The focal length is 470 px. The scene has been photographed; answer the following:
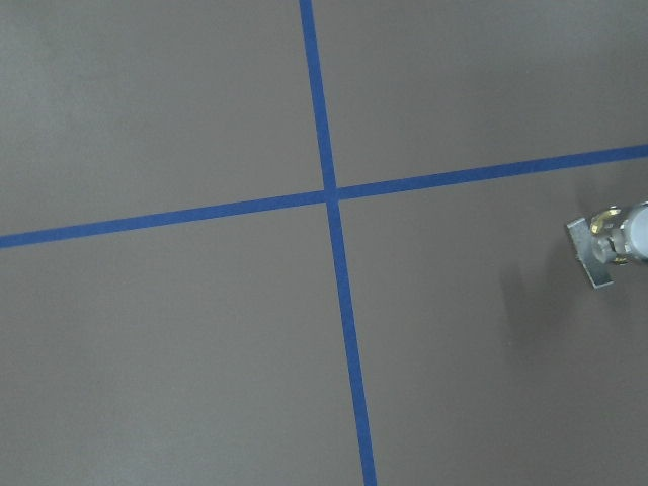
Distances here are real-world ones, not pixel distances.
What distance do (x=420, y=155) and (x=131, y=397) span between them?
30.5cm

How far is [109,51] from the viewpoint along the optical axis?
385 millimetres

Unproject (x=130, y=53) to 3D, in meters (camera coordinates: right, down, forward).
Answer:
(-0.159, -0.157, 0.385)

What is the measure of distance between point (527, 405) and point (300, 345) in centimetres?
18.6

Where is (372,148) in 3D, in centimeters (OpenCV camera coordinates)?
(3.9, -7.8, 37.9)

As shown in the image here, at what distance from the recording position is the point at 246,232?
0.38 meters

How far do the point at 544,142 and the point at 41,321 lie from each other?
17.03 inches

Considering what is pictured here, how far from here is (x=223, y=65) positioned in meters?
0.38

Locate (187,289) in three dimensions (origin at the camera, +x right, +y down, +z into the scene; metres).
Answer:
(-0.110, 0.036, 0.381)

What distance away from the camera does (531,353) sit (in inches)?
14.71

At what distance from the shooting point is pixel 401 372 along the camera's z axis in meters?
0.38

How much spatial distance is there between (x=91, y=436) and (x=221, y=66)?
31.9cm

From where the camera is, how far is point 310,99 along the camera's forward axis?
38.1 centimetres

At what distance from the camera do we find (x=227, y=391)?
1.243ft

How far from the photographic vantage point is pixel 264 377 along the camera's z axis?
37.8 cm

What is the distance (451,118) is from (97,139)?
28.8 centimetres

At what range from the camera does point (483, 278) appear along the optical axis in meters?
0.38

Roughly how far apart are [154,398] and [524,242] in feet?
1.06
